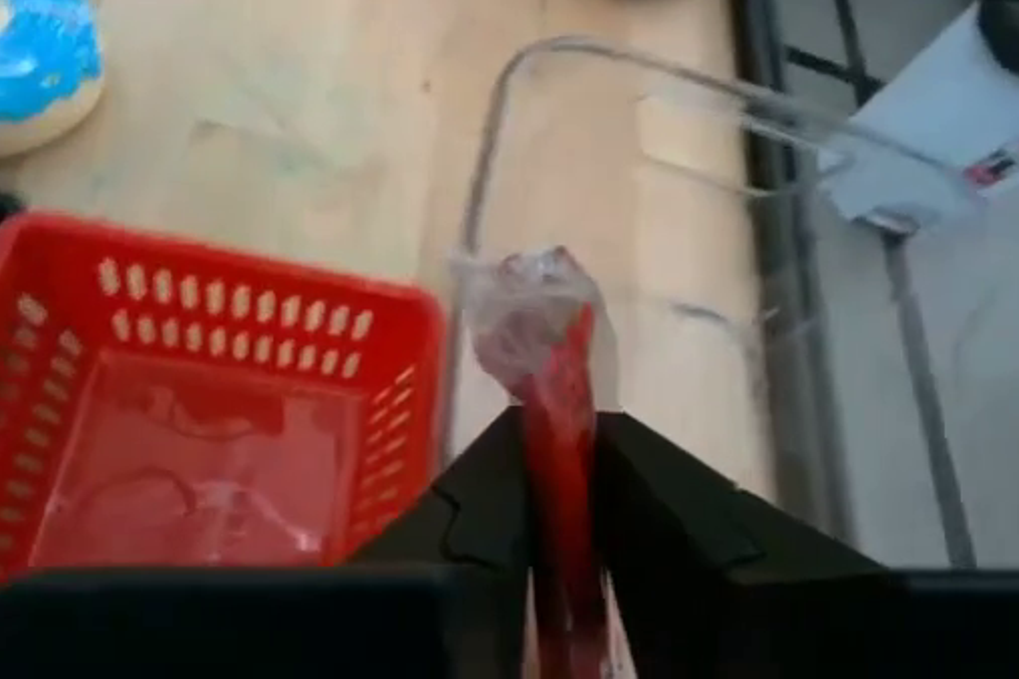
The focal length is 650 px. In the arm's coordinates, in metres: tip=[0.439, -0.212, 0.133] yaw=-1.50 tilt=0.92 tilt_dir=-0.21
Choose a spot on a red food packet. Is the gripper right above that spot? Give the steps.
Red food packet: at (547, 388)
Spot straight below the gripper: (558, 431)
Error right in the image ≈ -0.009 m
Error up in the image ≈ 0.001 m
Image right, in the arm's axes = (cos(yaw), sin(yaw)) = (cos(-1.50), sin(-1.50)) = (0.071, -0.997)
Image up, in the arm's axes = (-sin(yaw), cos(yaw)) = (0.997, 0.071)
Move = error right · image right + error up · image up = -0.009 · (0.071, -0.997) + 0.001 · (0.997, 0.071) = (0.000, 0.009) m
Target = tip + move = (0.439, -0.212) + (0.000, 0.009) = (0.439, -0.203) m
Distance to move = √(0.000² + 0.009²) = 0.009 m
Lined up (within 0.02 m)? 0.009 < 0.02, so yes
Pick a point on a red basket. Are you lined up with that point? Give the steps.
Red basket: at (153, 338)
Spot straight below the gripper: (558, 431)
Error right in the image ≈ -0.084 m
Error up in the image ≈ 0.055 m
Image right, in the arm's axes = (cos(yaw), sin(yaw)) = (cos(-1.50), sin(-1.50)) = (0.071, -0.997)
Image up, in the arm's axes = (-sin(yaw), cos(yaw)) = (0.997, 0.071)
Move = error right · image right + error up · image up = -0.084 · (0.071, -0.997) + 0.055 · (0.997, 0.071) = (0.049, 0.088) m
Target = tip + move = (0.439, -0.212) + (0.049, 0.088) = (0.488, -0.124) m
Distance to move = √(0.049² + 0.088²) = 0.101 m
Lined up (within 0.02 m)? 0.101 ≥ 0.02, so no
